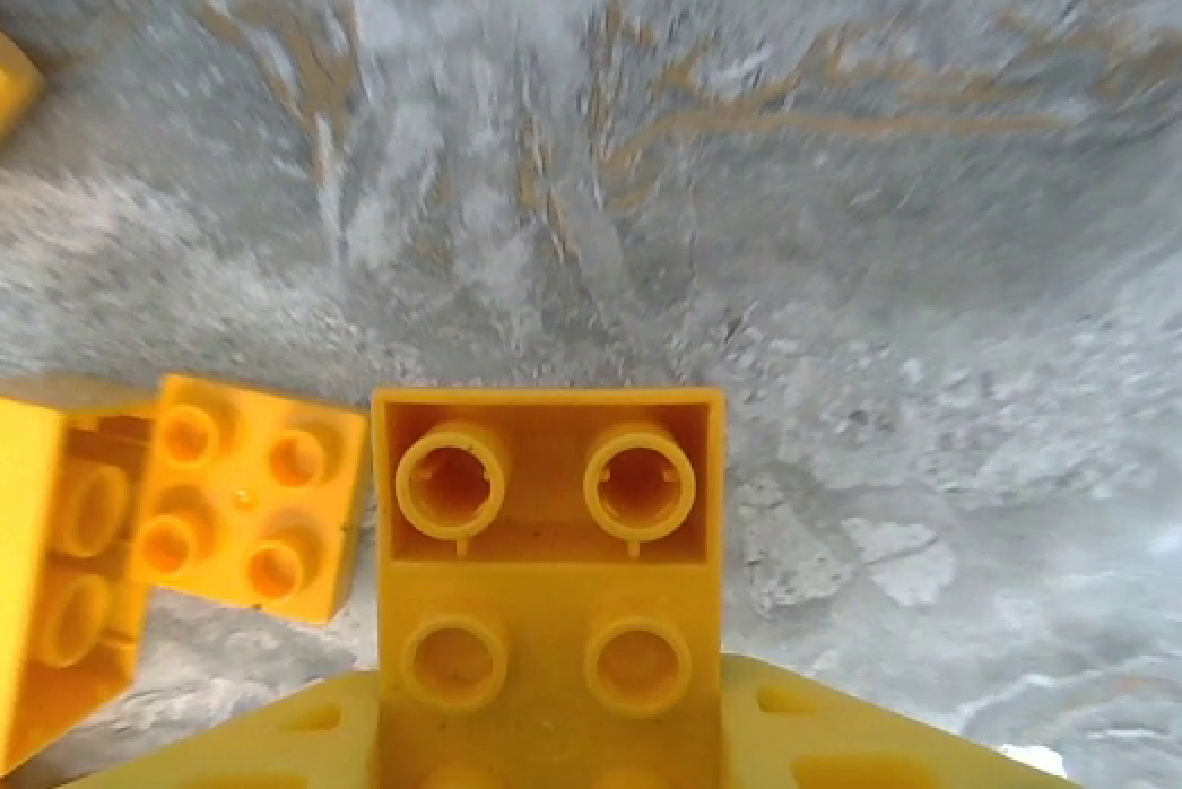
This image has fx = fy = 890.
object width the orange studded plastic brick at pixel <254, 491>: 3.1 centimeters
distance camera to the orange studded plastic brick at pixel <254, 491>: 12.8 centimeters
